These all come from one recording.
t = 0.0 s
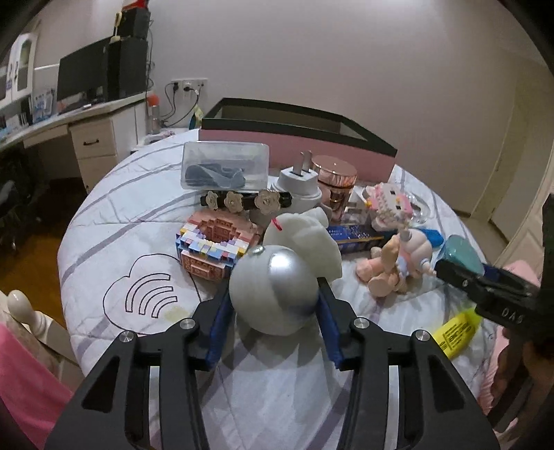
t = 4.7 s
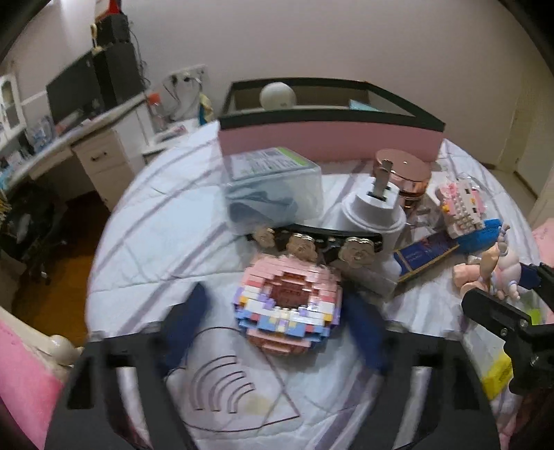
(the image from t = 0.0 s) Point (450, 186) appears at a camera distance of 176.0 cm.
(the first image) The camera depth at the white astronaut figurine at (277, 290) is 8.5 cm.
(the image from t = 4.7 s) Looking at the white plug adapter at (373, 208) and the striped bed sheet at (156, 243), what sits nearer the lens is the white plug adapter.
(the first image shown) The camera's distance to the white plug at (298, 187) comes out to 14.0 cm.
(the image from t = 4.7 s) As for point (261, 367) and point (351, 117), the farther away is point (351, 117).
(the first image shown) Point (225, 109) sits 39.5 cm from the camera.
